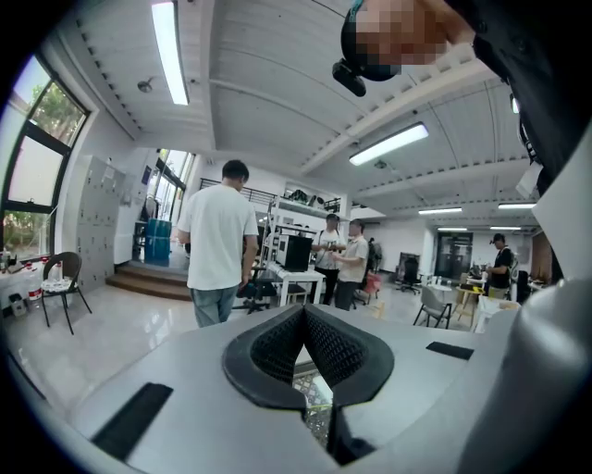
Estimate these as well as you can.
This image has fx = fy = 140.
- estimated depth of the point at column 287, row 118 (feet): 5.2
- the point at column 318, row 134–the point at column 214, row 130 distance (feet): 5.4
- farther from camera (the point at column 318, row 134 vs the point at column 391, row 219): point at column 391, row 219
